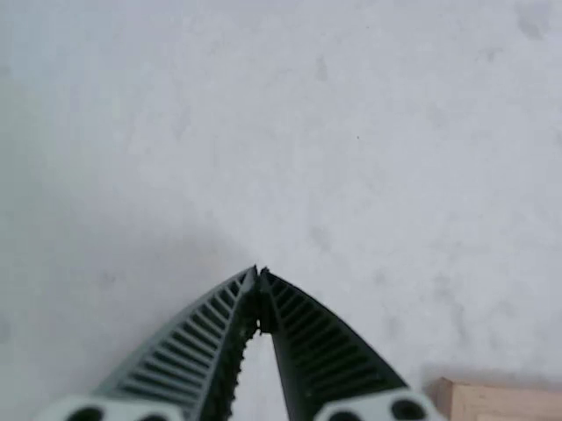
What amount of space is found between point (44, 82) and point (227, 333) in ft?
0.39

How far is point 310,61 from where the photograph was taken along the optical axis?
15.9 centimetres

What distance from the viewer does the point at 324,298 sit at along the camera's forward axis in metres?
0.14

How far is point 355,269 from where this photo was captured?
0.15 metres

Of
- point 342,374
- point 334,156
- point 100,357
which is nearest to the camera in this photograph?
point 342,374

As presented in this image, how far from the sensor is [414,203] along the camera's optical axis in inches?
6.10

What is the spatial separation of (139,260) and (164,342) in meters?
0.06

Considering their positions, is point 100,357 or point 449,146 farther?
point 449,146

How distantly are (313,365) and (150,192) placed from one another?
88 millimetres

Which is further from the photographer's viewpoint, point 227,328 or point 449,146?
point 449,146

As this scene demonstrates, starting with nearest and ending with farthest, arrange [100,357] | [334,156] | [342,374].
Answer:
[342,374], [100,357], [334,156]

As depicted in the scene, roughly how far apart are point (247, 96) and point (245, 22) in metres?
0.03

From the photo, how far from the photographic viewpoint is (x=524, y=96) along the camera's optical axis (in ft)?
0.55

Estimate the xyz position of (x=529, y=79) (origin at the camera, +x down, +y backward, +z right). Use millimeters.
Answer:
(-57, -170, 106)

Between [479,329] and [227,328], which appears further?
[479,329]

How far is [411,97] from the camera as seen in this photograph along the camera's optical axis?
0.16m

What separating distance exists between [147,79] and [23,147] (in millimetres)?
50

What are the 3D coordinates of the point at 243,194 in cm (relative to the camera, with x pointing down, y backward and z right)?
(-0.7, -14.7, -1.4)

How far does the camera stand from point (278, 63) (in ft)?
0.52

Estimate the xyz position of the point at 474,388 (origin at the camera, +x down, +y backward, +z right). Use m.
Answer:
(0.062, -0.140, 0.068)

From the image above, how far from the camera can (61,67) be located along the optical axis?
0.481 ft

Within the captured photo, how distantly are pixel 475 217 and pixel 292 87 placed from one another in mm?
88

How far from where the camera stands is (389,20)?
16.6 cm
